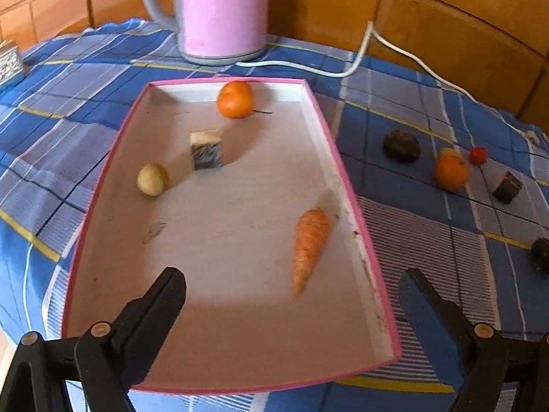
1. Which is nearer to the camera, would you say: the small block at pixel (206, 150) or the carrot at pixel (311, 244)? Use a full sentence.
Of the small block at pixel (206, 150) and the carrot at pixel (311, 244), the one in front from the camera's view is the carrot.
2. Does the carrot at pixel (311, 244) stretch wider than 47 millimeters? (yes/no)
No
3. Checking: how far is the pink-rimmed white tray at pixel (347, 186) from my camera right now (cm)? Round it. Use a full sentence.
Looking through the camera, the pink-rimmed white tray at pixel (347, 186) is about 20 centimeters away.
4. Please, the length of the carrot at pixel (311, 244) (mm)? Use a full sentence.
End to end, the carrot at pixel (311, 244) spans about 55 millimeters.
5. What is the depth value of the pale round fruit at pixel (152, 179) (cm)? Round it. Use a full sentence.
Seen from the camera, the pale round fruit at pixel (152, 179) lies at a depth of 19 centimeters.
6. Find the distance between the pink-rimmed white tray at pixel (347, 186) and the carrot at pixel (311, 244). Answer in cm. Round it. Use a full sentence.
The direct distance between the pink-rimmed white tray at pixel (347, 186) and the carrot at pixel (311, 244) works out to 5 centimeters.
